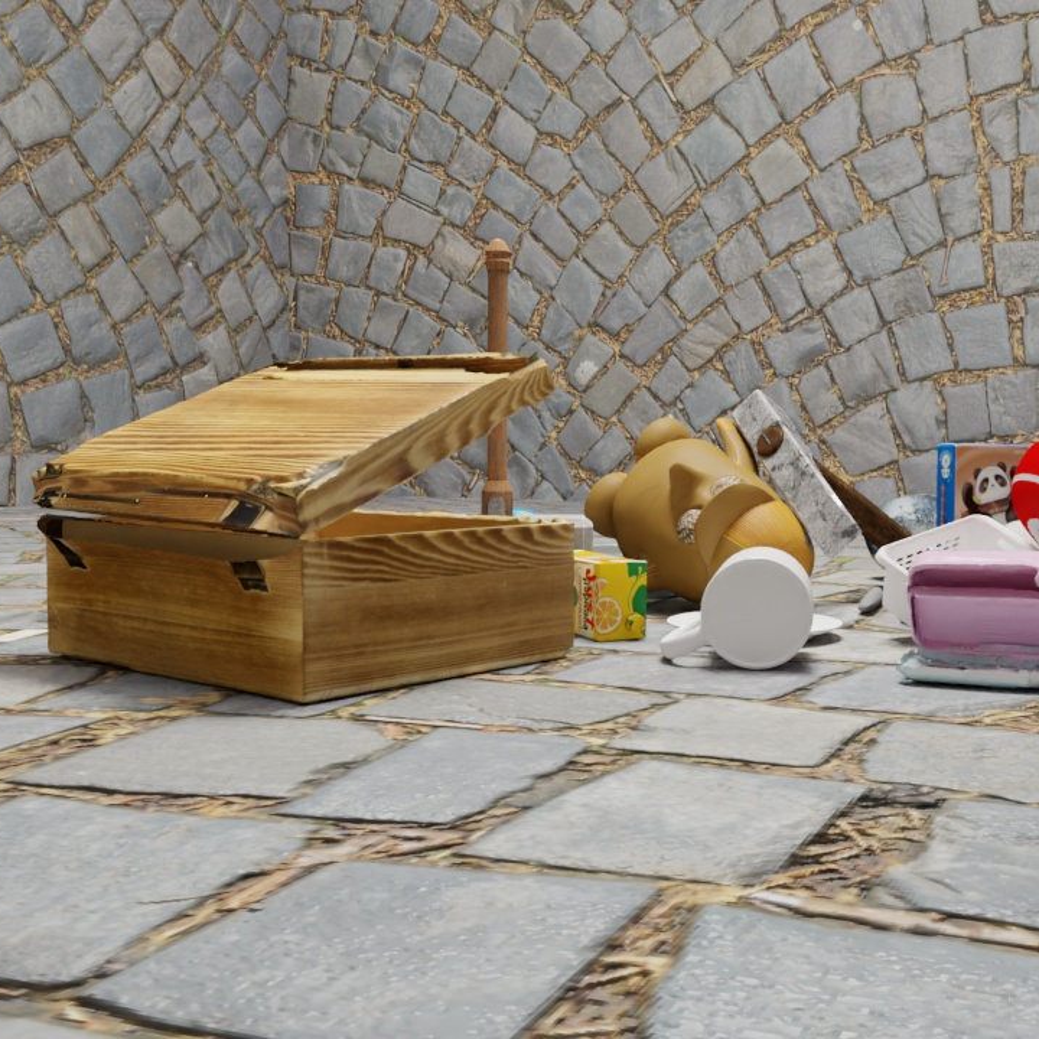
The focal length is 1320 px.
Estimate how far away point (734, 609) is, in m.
0.869
